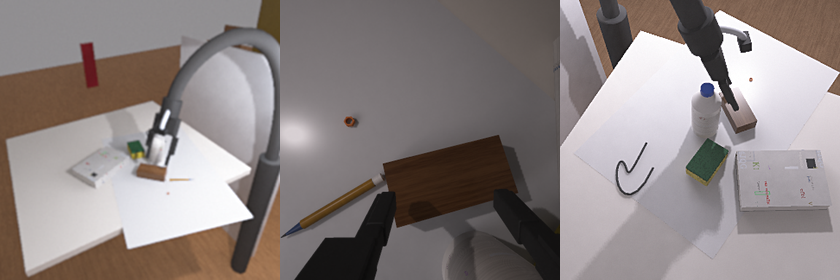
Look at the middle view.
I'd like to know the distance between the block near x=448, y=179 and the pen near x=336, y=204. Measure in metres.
0.108m
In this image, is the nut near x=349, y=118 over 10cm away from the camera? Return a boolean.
True
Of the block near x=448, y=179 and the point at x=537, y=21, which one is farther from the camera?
I'd go with the point at x=537, y=21.
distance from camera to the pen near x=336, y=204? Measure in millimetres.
Around 178mm.
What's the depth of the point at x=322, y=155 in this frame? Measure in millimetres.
Somewhere near 195mm.
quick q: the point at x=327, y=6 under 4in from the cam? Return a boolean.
False
